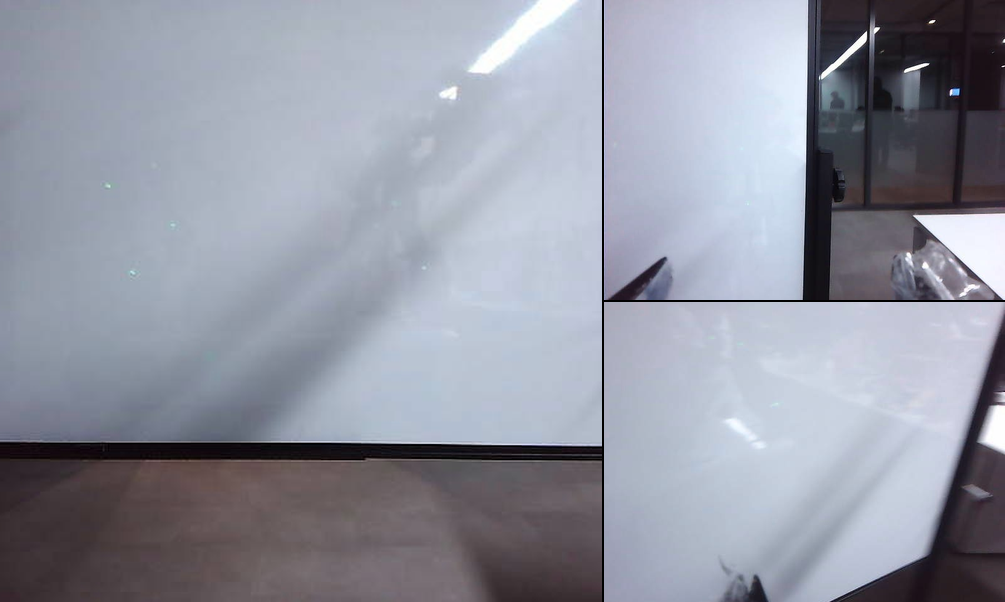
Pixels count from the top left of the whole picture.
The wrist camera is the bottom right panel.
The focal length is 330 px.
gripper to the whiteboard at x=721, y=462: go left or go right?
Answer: left
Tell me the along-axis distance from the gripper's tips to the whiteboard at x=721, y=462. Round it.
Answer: 28 centimeters
